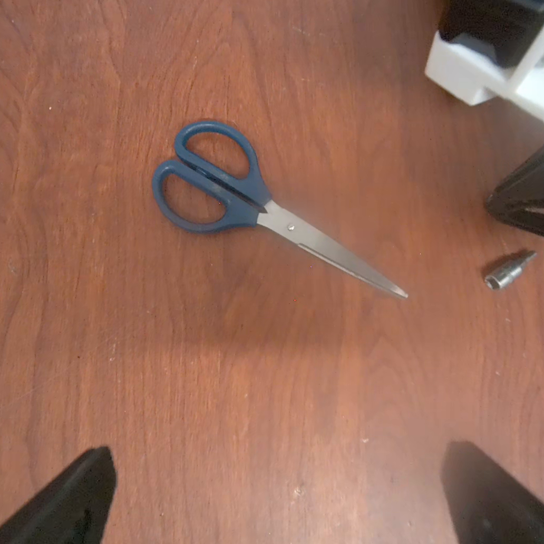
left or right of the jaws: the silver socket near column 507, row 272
right
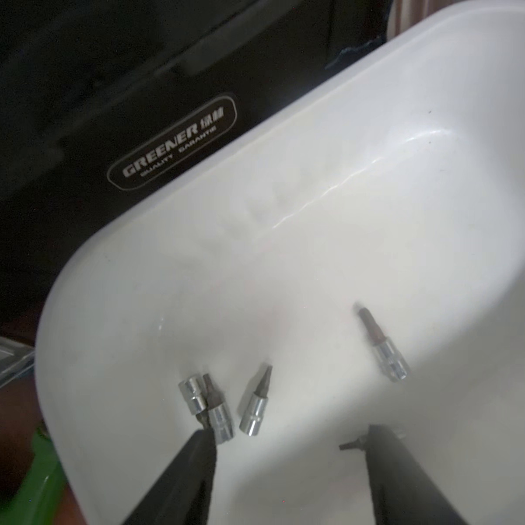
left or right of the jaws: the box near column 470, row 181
right
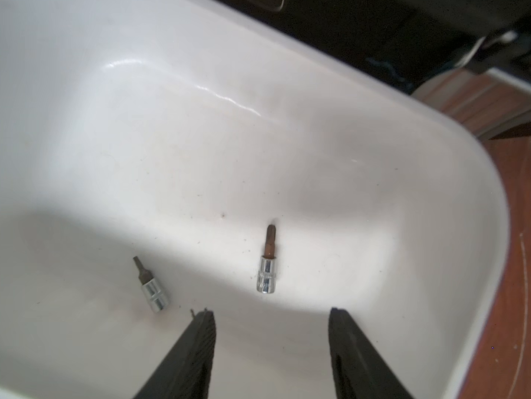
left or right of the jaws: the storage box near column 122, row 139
left
